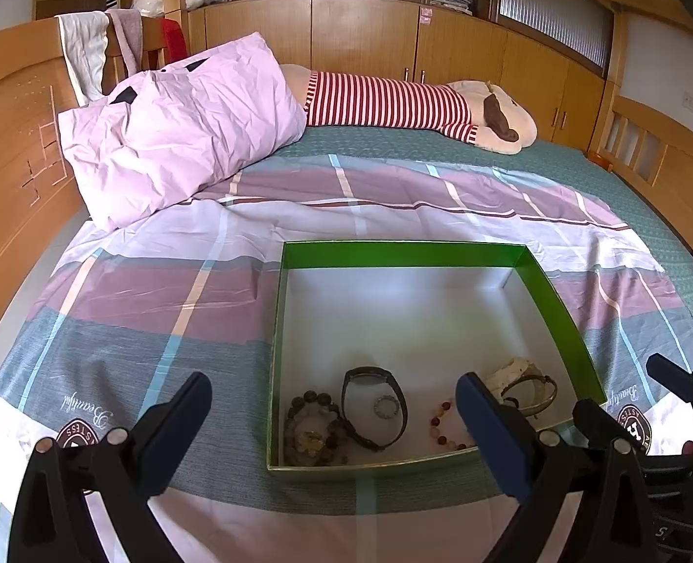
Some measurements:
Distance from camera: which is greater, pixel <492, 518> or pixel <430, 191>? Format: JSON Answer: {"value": "pixel <430, 191>"}
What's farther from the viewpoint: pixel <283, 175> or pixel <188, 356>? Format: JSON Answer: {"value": "pixel <283, 175>"}
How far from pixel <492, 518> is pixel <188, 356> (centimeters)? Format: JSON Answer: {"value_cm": 32.2}
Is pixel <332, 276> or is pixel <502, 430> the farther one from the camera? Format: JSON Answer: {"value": "pixel <332, 276>"}
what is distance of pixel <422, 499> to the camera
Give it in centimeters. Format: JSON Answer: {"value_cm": 18.7}
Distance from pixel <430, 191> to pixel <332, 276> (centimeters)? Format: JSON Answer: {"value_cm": 32.1}
